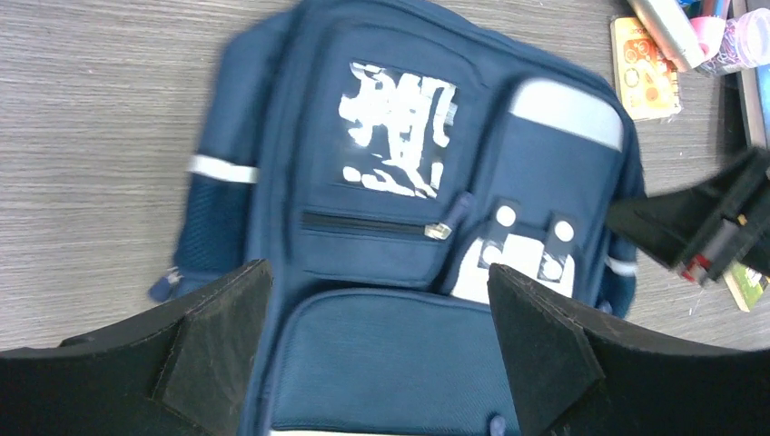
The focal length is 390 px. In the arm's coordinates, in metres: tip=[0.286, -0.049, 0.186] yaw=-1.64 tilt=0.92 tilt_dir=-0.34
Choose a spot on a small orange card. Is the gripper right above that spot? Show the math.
Small orange card: pixel (644, 80)
Where the gripper would land: (319, 246)
Error right in the picture ~ 0.359 m
Error up in the picture ~ 0.169 m
Picture right, in the arm's axes = (cos(yaw), sin(yaw)) = (cos(-1.64), sin(-1.64)) = (-0.069, -0.998)
Picture up, in the arm's axes = (-sin(yaw), cos(yaw)) = (0.998, -0.069)
Move = error right * picture right + error up * picture up = 0.359 * (-0.069, -0.998) + 0.169 * (0.998, -0.069) = (0.144, -0.370) m
New position = tip + move = (0.286, -0.049) + (0.144, -0.370) = (0.430, -0.419) m
Distance to move = sqrt(0.144**2 + (-0.370)**2) = 0.397 m
Lined up (within 0.02 m)? 0.397 >= 0.02, so no
